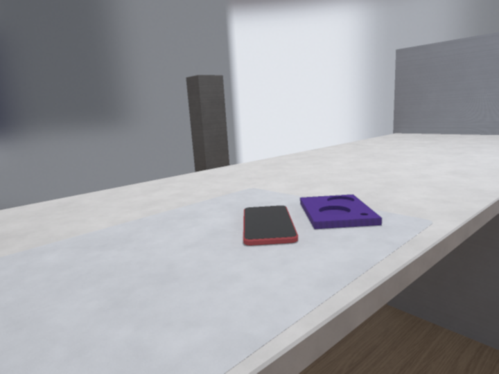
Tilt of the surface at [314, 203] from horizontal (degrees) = 0
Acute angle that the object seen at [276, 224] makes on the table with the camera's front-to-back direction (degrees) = 0
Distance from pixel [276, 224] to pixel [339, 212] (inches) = 4
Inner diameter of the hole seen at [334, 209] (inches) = 2
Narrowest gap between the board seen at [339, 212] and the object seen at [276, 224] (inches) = 1
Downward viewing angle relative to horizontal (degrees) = 13
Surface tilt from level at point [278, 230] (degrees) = 0
